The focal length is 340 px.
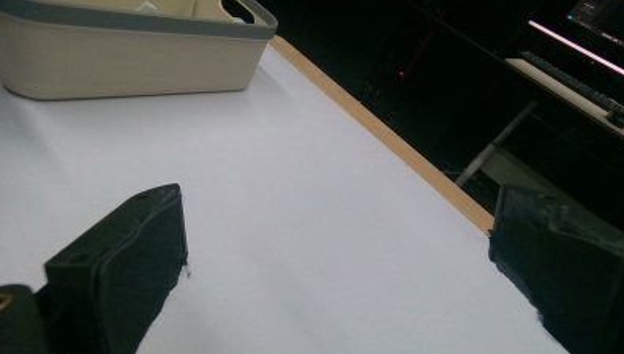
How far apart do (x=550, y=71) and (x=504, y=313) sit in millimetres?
1280

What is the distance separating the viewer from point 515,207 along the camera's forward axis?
8.1 centimetres

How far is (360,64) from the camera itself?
1607 millimetres

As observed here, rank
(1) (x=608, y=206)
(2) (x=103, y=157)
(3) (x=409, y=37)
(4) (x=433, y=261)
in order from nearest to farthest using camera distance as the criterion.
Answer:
(2) (x=103, y=157) < (4) (x=433, y=261) < (1) (x=608, y=206) < (3) (x=409, y=37)

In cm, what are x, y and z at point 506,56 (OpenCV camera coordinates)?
(79.4, -49.4, 139.7)

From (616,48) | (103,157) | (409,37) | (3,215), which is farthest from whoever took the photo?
(409,37)

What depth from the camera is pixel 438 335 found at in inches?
10.98

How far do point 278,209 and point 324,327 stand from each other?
0.108m

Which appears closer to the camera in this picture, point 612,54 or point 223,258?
point 223,258

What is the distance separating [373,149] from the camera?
1.516ft

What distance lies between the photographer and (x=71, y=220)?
22.1 centimetres

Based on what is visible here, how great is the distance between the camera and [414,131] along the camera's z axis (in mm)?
1930

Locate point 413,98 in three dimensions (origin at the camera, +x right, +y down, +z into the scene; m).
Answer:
(0.581, -0.449, 1.971)

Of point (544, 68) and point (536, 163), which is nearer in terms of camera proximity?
point (544, 68)

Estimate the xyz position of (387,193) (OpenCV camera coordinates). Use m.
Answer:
(0.088, 0.019, 0.398)

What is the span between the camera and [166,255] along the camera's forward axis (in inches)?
3.08

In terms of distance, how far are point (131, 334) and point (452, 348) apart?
27.9 cm

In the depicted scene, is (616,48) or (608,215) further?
(608,215)

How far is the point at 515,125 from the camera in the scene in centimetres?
150.8

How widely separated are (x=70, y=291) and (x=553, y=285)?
9.2 cm

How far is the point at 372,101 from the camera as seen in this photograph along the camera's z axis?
201.2cm

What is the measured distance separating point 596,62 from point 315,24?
1.109 meters

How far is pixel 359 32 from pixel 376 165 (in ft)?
4.128
